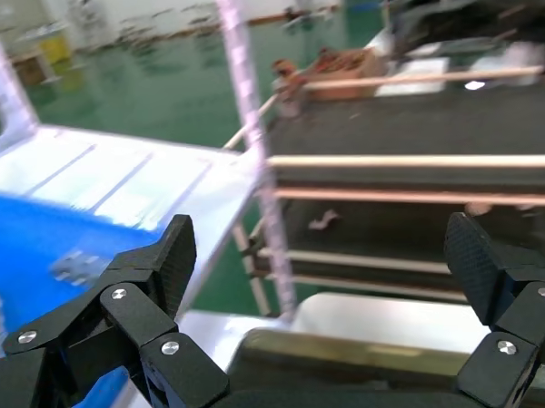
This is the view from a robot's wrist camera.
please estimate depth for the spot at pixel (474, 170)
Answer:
1063 millimetres
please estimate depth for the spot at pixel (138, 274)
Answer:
119 millimetres
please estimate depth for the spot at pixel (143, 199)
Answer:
604 millimetres
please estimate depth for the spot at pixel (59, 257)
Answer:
511 millimetres
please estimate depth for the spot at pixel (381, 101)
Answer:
1544 millimetres
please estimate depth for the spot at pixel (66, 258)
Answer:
493 millimetres
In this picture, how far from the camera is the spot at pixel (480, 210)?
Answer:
1462 millimetres
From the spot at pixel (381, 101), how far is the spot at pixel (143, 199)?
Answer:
1200 millimetres
